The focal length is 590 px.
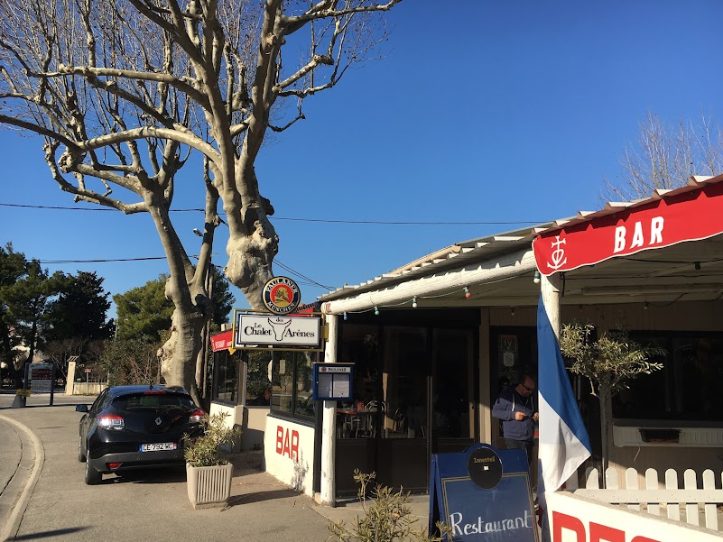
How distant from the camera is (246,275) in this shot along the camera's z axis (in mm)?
12085

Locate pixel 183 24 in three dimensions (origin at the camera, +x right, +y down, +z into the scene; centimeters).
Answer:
(-302, -418, 1006)

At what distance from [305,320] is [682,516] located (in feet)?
16.9

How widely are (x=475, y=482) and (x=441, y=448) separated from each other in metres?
4.23

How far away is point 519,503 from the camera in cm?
455

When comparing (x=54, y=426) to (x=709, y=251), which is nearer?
(x=709, y=251)

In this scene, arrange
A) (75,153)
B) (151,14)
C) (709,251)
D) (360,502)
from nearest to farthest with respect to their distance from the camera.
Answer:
1. (709,251)
2. (360,502)
3. (151,14)
4. (75,153)

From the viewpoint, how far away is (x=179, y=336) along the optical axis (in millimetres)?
14844

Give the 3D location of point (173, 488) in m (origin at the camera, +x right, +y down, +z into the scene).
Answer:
(-2.90, 3.36, 9.09)

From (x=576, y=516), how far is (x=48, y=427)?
60.7 ft

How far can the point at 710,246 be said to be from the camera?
180 inches

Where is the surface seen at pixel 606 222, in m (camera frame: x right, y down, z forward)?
(1.56, -0.31, 3.76)

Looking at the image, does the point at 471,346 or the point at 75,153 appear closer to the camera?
the point at 471,346

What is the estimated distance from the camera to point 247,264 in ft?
39.8

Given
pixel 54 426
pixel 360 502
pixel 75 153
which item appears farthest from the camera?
pixel 54 426

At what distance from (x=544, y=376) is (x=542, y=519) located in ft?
3.49

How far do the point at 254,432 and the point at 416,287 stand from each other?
8076mm

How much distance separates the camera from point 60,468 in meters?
10.8

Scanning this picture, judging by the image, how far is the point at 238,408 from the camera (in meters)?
12.3

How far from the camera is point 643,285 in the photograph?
672 cm

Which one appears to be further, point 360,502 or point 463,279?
point 360,502

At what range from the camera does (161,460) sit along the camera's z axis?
915 cm

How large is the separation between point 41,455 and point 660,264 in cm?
1255
